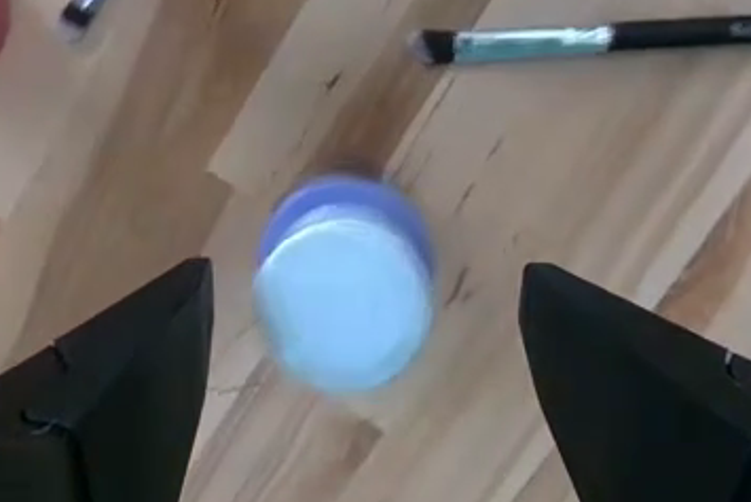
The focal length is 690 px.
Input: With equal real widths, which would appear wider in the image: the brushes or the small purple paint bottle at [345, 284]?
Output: The small purple paint bottle
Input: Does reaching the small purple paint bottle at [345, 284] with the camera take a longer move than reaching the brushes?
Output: No
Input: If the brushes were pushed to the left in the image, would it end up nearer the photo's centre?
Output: Yes
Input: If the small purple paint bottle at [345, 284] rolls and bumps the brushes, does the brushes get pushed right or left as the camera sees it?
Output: Right
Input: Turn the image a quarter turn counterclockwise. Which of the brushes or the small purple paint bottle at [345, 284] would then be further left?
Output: The brushes
